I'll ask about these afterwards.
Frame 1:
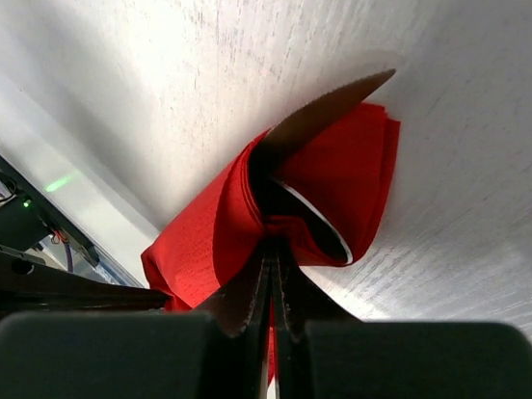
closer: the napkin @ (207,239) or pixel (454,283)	pixel (454,283)
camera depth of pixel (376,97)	3.4 in
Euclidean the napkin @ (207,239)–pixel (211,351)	4.2 in
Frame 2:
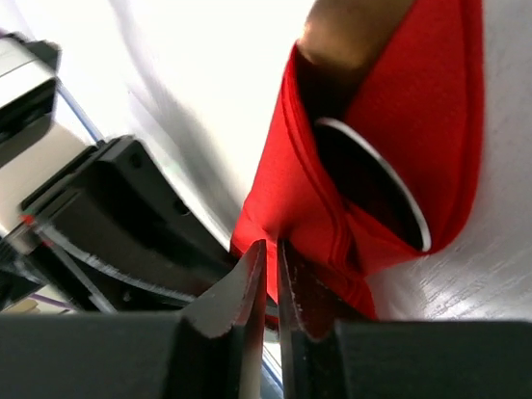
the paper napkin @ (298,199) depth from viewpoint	4.4 in
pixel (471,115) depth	2.6 in
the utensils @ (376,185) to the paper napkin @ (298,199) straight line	1.0 in
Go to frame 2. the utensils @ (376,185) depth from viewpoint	3.7 in
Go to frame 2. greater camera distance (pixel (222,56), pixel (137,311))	pixel (137,311)
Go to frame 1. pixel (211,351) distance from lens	1.4 in
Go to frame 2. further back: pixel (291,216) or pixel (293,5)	pixel (291,216)
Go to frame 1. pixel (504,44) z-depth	2.5 in
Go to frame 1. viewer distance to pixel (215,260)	5.6 in
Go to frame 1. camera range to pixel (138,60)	5.6 in
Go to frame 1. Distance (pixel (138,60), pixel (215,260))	3.2 in
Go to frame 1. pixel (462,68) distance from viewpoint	2.7 in
